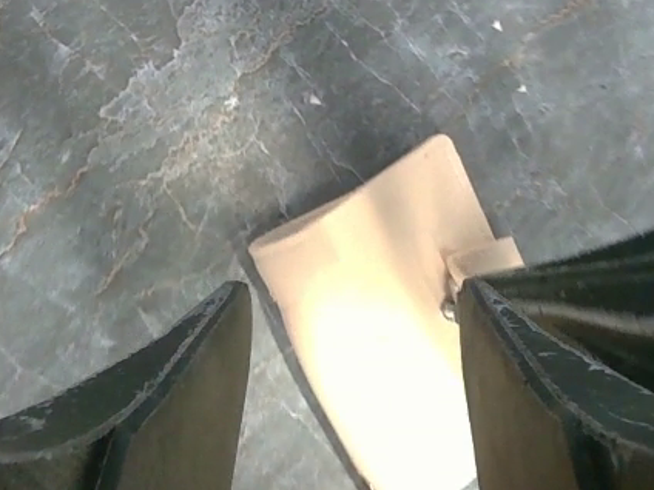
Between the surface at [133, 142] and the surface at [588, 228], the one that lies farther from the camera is the surface at [588, 228].
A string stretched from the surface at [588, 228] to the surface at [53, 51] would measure 19.3 cm.
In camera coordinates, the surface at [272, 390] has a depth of 21.2 cm.
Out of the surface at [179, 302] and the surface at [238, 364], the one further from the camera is the surface at [179, 302].
